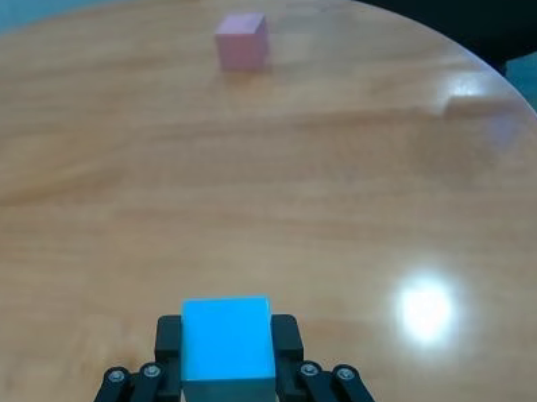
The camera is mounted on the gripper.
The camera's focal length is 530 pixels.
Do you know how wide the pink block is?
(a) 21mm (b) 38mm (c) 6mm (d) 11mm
b
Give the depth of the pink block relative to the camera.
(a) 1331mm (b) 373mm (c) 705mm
b
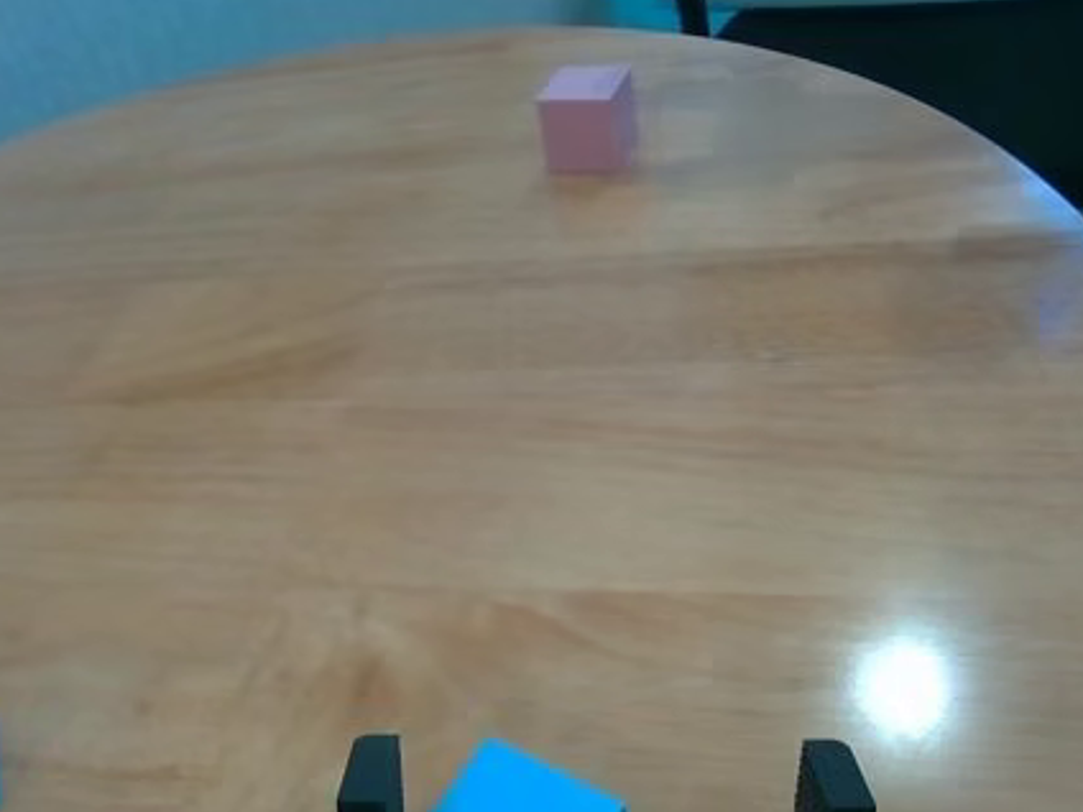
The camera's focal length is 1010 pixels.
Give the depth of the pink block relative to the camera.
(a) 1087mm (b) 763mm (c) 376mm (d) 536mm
c
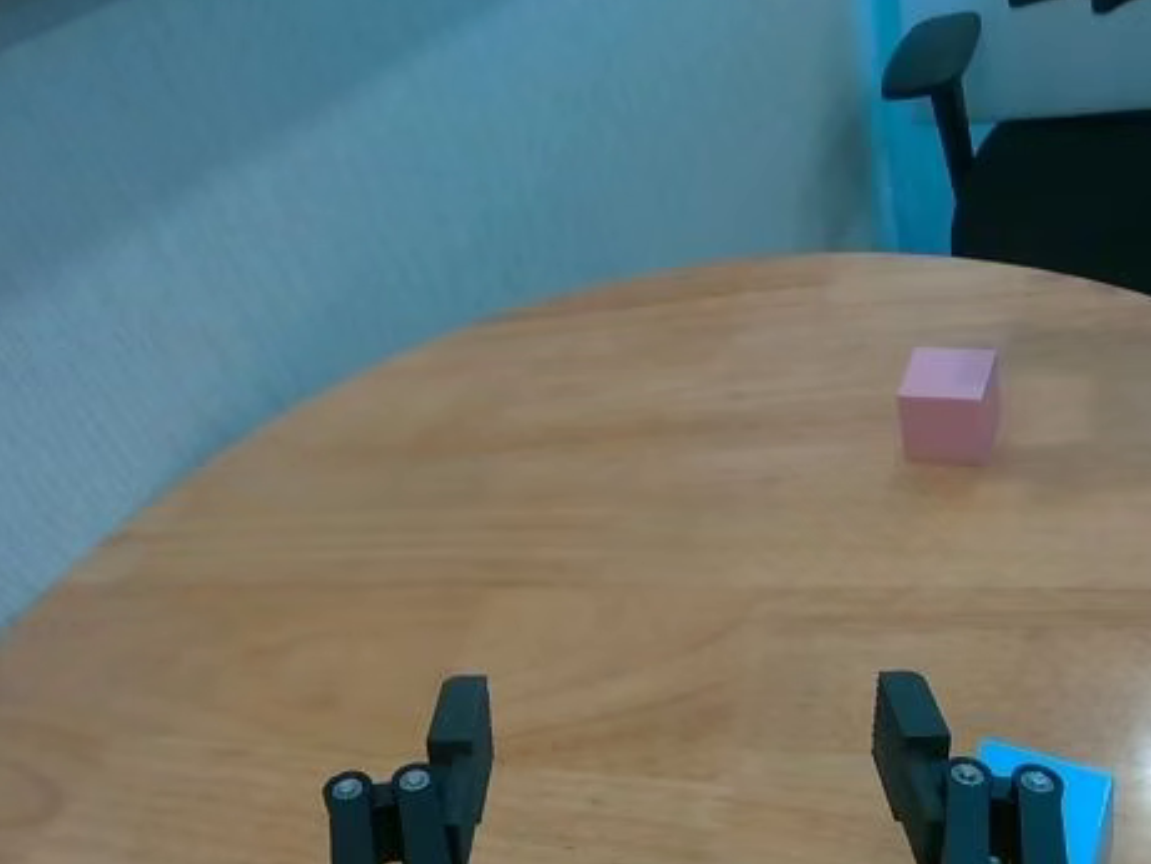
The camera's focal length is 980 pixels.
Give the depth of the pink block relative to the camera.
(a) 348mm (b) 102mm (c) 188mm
a
